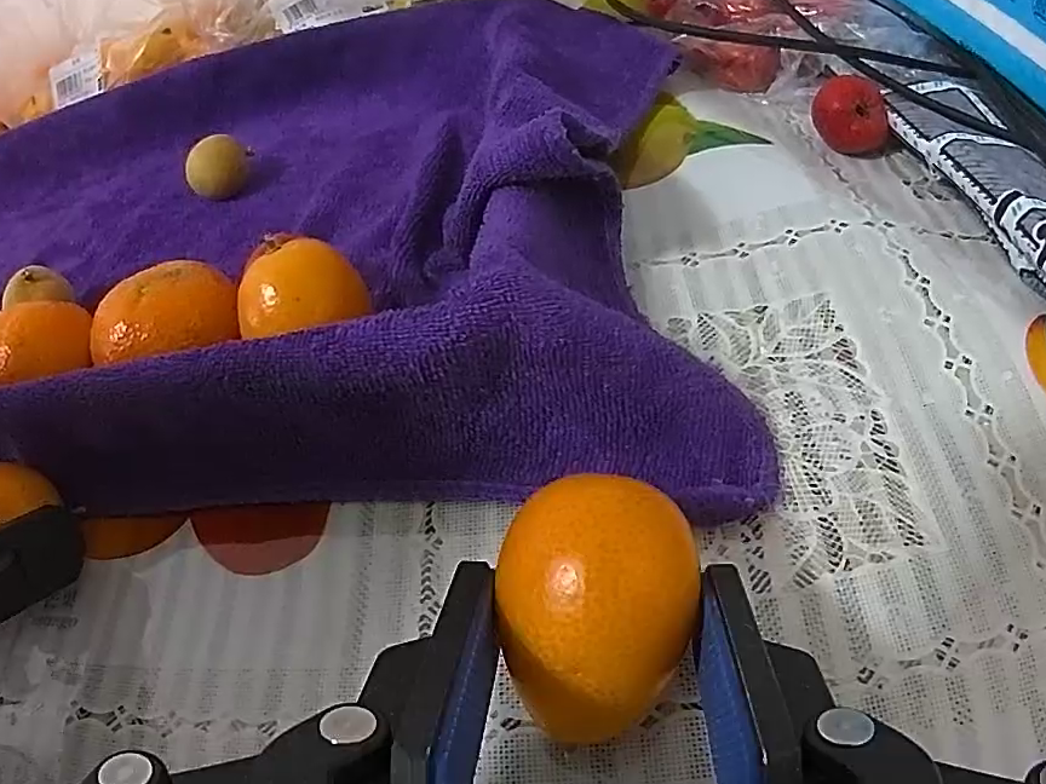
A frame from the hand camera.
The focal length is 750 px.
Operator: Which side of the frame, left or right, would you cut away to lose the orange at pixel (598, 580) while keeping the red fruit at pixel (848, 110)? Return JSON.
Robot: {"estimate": "left"}
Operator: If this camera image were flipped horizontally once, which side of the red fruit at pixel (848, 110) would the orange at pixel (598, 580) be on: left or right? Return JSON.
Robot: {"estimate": "right"}
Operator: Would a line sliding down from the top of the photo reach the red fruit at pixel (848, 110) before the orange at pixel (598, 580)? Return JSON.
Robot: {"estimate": "yes"}
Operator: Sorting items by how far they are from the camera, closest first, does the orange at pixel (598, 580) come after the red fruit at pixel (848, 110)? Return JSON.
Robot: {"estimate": "no"}
